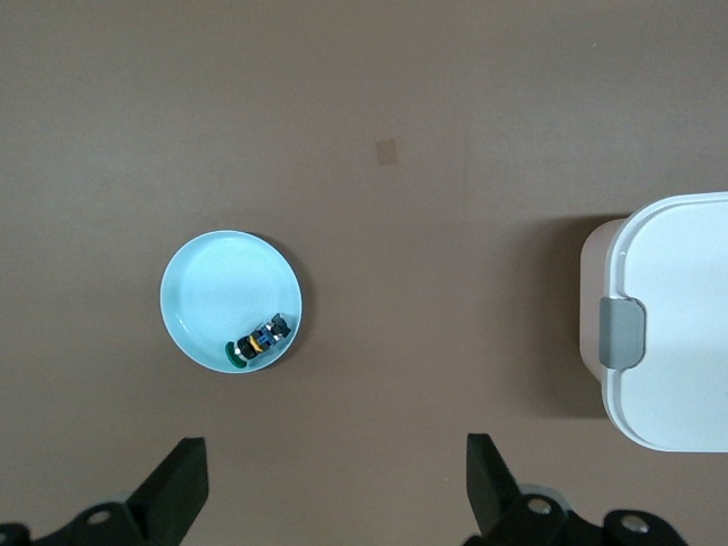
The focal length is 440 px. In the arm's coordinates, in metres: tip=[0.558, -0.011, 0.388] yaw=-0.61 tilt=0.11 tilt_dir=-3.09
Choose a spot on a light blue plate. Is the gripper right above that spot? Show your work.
Light blue plate: at (217, 279)
Spot straight below the gripper: (386, 278)
Error right in the image ≈ -0.217 m
Error up in the image ≈ 0.002 m
Image right, in the arm's axes = (cos(yaw), sin(yaw)) = (cos(-0.61), sin(-0.61)) = (0.820, -0.573)
Image up, in the arm's axes = (-sin(yaw), cos(yaw)) = (0.573, 0.820)
Move = error right * image right + error up * image up = -0.217 * (0.820, -0.573) + 0.002 * (0.573, 0.820) = (-0.177, 0.126) m
Goal = tip + move = (0.558, -0.011) + (-0.177, 0.126) = (0.381, 0.115) m
Distance to move = sqrt((-0.177)^2 + 0.126^2) = 0.217 m
Lined up (within 0.02 m)? 0.217 >= 0.02, so no
